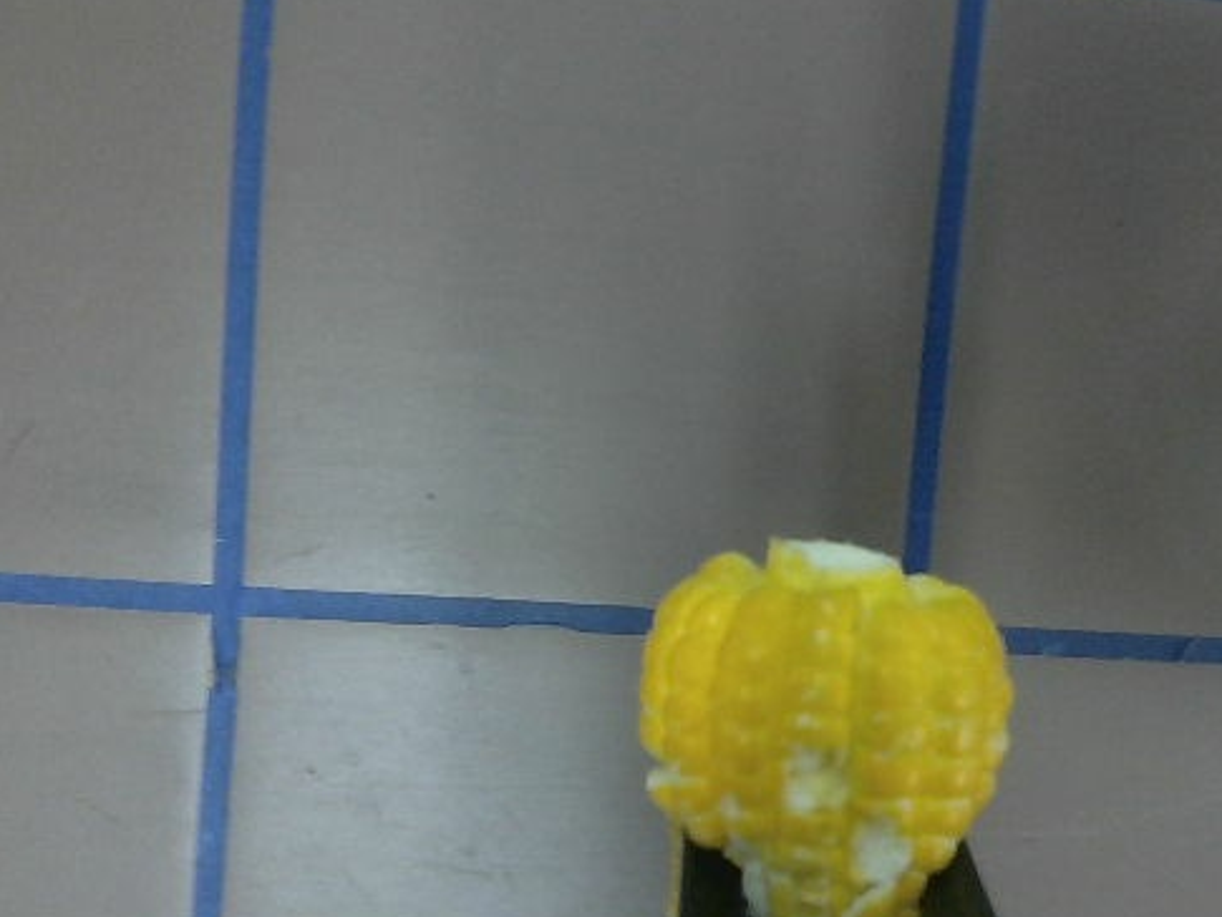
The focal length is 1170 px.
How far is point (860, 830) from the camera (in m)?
0.14
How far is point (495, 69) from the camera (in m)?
0.40
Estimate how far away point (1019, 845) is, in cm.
43.3
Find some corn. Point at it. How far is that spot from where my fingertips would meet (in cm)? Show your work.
Where the fingertips would meet: pixel (818, 892), depth: about 16.0 cm
Corn: pixel (825, 689), depth: about 14.1 cm
Ahead = object depth - fingertip depth = 14.1 - 16.0 = -1.9 cm
Right of the fingertips: about -0.1 cm
Down from the fingertips: about -3.1 cm
Distance = sqrt(ahead^2 + right^2 + down^2) = sqrt((-1.9)^2 + (-0.1)^2 + (-3.1)^2) = 3.6 cm
